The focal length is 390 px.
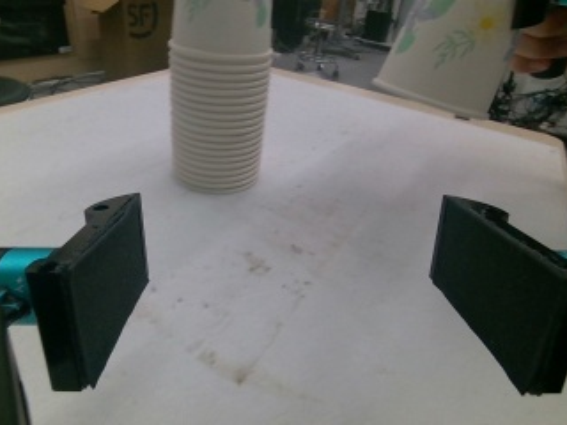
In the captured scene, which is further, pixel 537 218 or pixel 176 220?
pixel 537 218

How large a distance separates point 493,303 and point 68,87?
8.949ft

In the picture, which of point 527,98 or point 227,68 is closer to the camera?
point 227,68

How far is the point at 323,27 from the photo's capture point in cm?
345.5

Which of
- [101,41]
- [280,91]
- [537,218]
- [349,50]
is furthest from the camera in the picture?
[349,50]

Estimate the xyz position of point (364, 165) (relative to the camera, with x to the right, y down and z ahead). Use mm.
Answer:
(75, -44, 369)

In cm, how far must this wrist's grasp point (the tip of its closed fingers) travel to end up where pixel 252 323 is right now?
9.5

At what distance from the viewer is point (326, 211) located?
29.2 centimetres

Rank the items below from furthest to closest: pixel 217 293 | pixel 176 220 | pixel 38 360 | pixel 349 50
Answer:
pixel 349 50 > pixel 176 220 > pixel 217 293 > pixel 38 360

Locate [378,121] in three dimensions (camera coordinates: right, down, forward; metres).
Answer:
(0.117, -0.114, 0.488)

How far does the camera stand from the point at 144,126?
38.3 cm

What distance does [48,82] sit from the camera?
7.627 ft

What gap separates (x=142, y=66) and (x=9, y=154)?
236.3 centimetres

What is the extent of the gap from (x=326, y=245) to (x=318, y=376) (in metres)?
0.098

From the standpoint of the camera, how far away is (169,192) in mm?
285

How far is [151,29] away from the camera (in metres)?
2.305

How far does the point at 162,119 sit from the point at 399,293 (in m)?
0.303

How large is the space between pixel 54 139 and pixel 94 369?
0.339 meters

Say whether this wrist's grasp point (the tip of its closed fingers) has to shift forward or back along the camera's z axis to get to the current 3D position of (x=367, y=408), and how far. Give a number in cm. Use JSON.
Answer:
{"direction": "forward", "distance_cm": 5.1}

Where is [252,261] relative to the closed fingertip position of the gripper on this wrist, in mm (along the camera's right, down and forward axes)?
(-20, 22, 119)

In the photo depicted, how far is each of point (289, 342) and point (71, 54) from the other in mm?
2849

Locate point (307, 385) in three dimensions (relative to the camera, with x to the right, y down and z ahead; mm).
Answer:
(10, 76, 170)

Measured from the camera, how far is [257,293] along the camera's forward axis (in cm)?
21.2

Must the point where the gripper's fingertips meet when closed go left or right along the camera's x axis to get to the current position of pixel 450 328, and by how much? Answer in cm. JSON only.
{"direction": "right", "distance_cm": 8.8}

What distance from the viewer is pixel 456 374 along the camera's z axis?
0.187 metres

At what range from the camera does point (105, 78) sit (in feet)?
8.156

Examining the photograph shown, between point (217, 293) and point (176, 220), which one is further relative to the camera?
point (176, 220)
